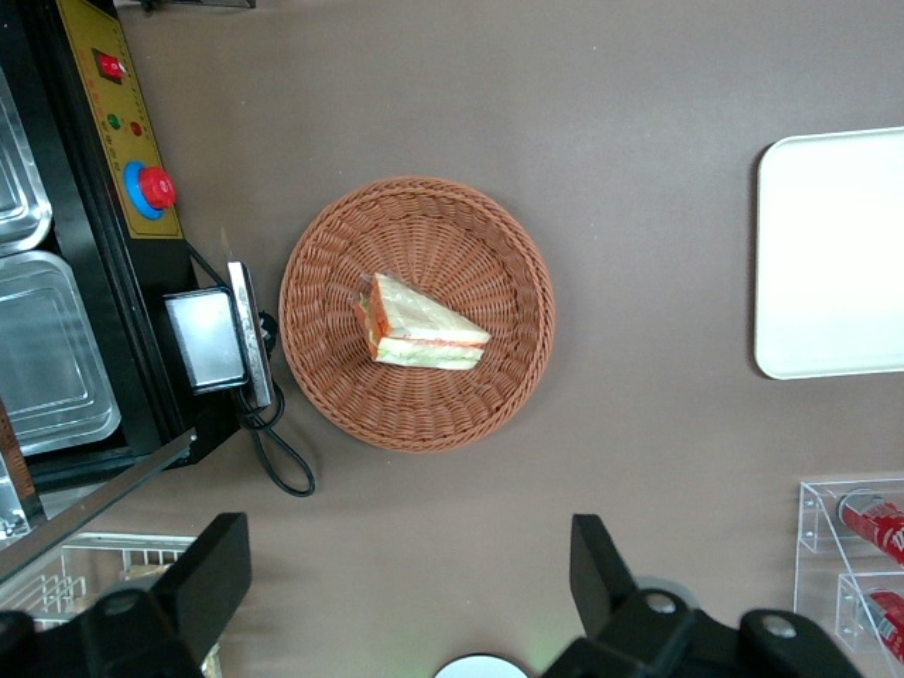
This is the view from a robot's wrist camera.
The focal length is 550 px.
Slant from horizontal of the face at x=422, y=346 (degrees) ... 50
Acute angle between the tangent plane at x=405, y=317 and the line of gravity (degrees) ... 15
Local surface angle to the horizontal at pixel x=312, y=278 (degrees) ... 58
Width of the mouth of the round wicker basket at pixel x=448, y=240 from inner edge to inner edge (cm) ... 27.4
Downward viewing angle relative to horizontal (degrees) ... 79
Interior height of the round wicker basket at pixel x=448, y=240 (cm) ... 4.3
